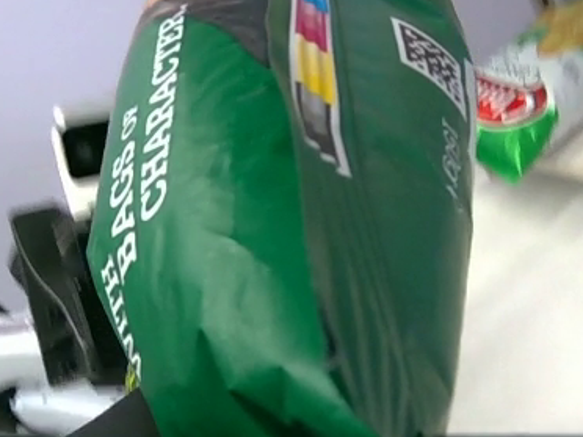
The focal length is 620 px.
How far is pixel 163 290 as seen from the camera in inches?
2.93

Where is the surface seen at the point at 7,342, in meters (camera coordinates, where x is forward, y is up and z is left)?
(0.509, -0.106, 0.245)

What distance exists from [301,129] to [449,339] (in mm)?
33

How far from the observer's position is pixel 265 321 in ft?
0.215

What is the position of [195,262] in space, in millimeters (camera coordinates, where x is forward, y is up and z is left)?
(72, -5, 11)

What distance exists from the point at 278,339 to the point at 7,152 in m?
0.755

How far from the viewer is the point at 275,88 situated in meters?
0.081

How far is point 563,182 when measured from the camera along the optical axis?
72.3 centimetres

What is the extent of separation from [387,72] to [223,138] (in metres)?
0.030

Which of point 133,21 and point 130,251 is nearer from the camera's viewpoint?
point 130,251

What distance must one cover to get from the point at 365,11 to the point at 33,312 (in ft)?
0.900

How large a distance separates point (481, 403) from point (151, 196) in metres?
0.541

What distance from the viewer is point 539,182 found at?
2.452 feet

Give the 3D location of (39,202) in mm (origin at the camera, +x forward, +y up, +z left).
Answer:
(759, 20, 317)

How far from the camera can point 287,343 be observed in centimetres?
6.4

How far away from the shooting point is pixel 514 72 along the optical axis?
26.73 inches

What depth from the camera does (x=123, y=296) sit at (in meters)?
0.082

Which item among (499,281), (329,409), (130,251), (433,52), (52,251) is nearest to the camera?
(329,409)

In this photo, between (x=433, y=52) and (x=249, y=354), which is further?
(x=433, y=52)

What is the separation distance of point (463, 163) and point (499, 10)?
2.955 feet

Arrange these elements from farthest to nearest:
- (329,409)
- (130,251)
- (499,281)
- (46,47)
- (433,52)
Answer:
1. (46,47)
2. (499,281)
3. (433,52)
4. (130,251)
5. (329,409)

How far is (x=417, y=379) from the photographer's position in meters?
0.070

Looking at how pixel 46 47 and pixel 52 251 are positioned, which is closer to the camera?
pixel 52 251
